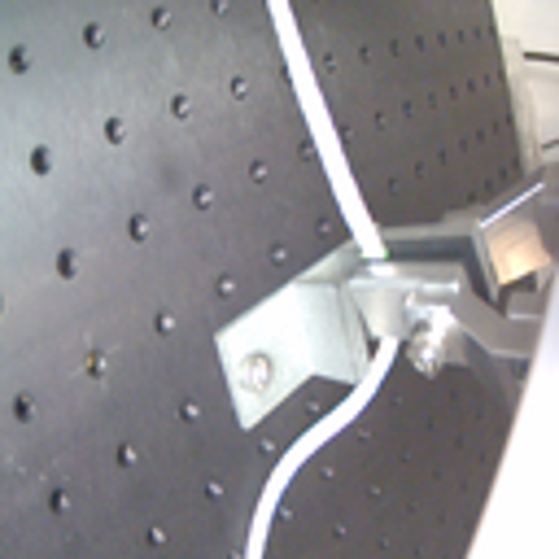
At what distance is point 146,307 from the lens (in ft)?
0.473

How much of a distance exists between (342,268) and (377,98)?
6.8cm

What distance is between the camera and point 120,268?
139 millimetres

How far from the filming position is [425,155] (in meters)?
0.233

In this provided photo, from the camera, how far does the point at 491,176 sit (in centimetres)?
27.8

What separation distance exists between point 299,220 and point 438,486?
0.148 meters

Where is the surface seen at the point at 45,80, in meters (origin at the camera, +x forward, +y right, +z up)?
(0.123, -0.069, 0.045)

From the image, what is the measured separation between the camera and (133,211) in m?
0.141

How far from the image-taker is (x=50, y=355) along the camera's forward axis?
0.126m

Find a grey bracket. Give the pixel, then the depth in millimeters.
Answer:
(307, 334), 176 millimeters

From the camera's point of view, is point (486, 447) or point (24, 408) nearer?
point (24, 408)

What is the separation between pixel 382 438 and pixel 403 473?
0.025 meters

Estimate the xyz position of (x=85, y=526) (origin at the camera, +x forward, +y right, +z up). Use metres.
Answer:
(0.131, -0.060, -0.057)

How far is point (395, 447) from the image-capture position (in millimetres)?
219

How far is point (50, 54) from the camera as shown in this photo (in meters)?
0.124

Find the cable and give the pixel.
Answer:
[329, 163]

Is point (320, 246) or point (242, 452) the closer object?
point (242, 452)

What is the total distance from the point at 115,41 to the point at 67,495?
0.108 meters

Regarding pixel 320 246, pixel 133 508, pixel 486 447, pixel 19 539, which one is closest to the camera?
pixel 19 539
